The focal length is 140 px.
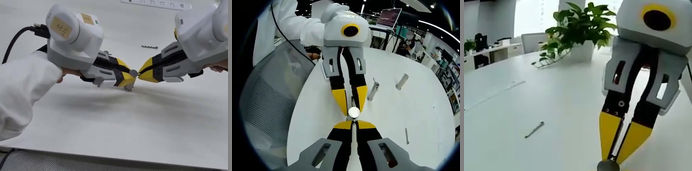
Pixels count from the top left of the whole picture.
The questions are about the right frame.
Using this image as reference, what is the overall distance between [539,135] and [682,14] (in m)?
0.26

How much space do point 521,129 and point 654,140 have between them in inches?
9.91

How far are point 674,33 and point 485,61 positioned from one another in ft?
14.17

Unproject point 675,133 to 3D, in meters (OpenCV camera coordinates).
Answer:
(0.195, 0.094, 0.231)

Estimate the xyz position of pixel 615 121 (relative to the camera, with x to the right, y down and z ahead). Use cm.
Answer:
(3.4, 3.2, 12.4)

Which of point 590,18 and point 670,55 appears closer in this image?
point 670,55

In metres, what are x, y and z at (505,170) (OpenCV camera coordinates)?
(-0.112, 0.114, 0.163)

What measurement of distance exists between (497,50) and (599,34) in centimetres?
322.7

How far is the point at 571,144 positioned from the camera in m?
0.22

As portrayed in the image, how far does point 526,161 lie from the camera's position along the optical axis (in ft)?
0.60

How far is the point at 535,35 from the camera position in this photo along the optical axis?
1621 mm

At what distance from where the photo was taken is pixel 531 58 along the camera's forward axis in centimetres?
97.0

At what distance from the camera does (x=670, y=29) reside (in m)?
0.09

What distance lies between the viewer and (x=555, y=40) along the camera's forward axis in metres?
0.75

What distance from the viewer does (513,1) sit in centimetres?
357.1

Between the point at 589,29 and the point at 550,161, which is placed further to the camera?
the point at 589,29

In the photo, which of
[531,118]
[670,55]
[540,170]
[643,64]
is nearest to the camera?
[670,55]

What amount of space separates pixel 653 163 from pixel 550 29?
0.81m

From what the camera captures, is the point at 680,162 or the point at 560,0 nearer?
the point at 680,162

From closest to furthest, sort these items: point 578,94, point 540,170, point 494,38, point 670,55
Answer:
point 670,55 < point 540,170 < point 578,94 < point 494,38

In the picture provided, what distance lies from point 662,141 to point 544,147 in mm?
210

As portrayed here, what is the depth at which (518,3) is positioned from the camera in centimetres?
350.5

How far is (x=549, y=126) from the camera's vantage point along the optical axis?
0.26m
